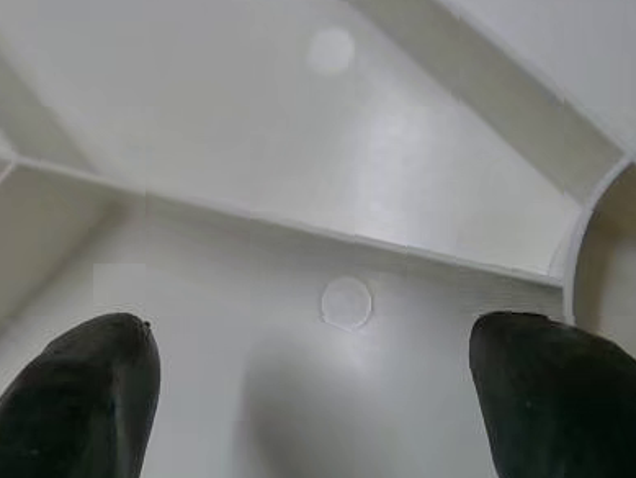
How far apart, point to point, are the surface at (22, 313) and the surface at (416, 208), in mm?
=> 90
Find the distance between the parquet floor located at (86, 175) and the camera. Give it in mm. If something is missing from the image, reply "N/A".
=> N/A
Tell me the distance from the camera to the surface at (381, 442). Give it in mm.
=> 123
